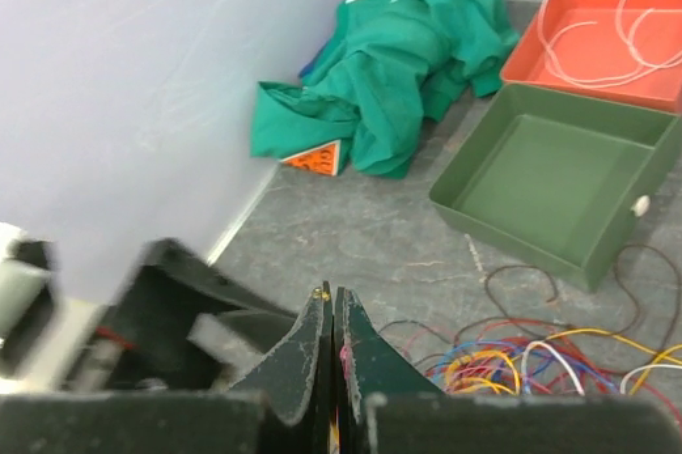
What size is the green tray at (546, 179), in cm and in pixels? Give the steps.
Physical size: about 19.2 cm
Edges: (513, 255), (592, 98)
Size in the image = sqrt((592 - 513)^2 + (255 - 98)^2) = 176 px
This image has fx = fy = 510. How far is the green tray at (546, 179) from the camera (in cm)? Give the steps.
Depth = focal length * physical size / size in the image = 510 * 19.2 / 176 = 55.6 cm
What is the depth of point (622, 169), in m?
0.549
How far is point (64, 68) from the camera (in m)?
0.647
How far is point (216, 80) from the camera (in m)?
0.790
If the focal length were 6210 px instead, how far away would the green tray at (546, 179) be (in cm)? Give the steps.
Depth = focal length * physical size / size in the image = 6210 * 19.2 / 176 = 677.5 cm
